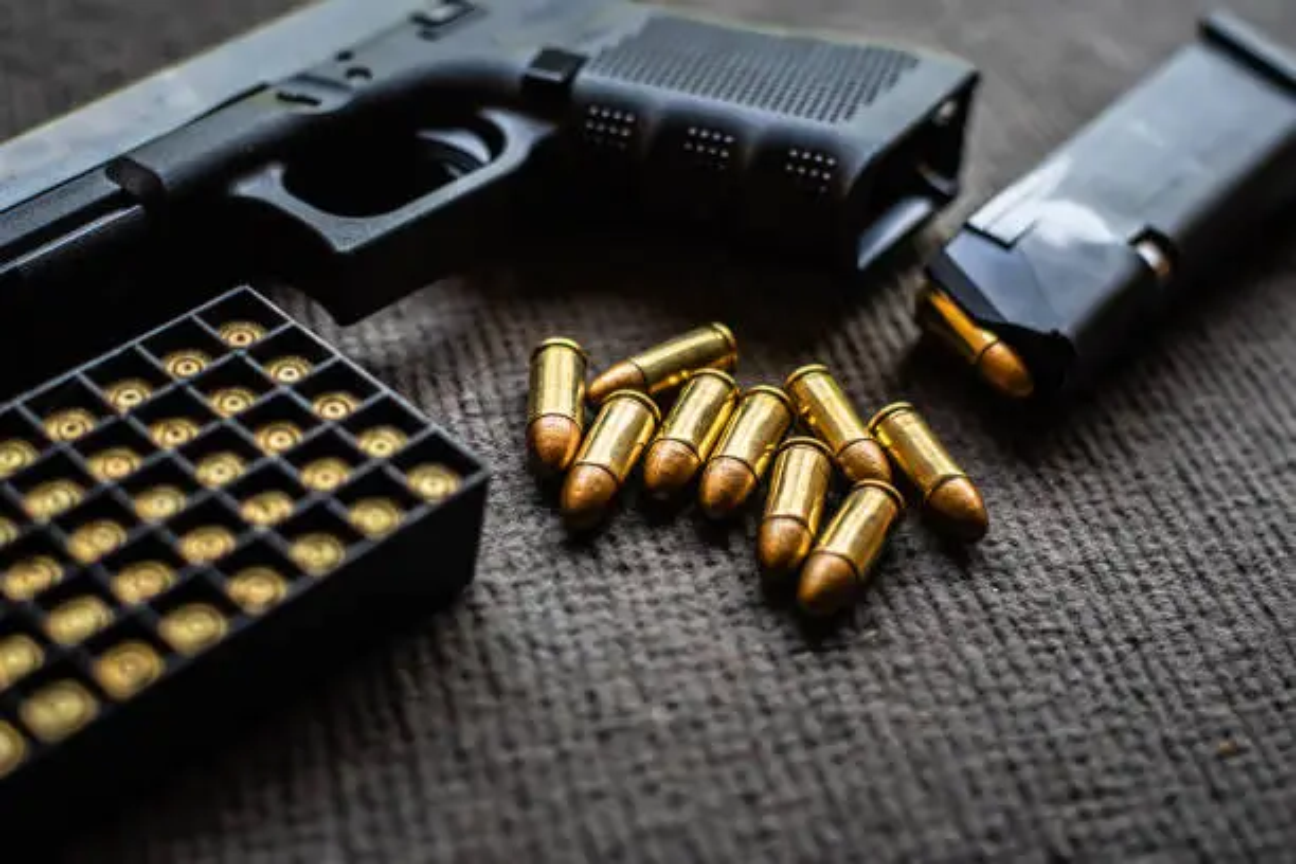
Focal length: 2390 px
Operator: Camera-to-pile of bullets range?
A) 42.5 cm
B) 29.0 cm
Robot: A) 42.5 cm
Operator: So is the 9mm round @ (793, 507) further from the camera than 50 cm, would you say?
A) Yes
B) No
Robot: B) No
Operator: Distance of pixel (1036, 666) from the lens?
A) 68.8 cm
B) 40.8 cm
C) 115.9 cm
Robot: B) 40.8 cm
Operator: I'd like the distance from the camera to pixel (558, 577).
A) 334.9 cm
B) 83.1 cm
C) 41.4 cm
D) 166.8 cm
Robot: C) 41.4 cm
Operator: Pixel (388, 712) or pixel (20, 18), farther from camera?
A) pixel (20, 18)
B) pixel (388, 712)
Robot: A) pixel (20, 18)
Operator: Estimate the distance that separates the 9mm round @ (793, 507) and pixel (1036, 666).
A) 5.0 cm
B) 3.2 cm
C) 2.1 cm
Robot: A) 5.0 cm
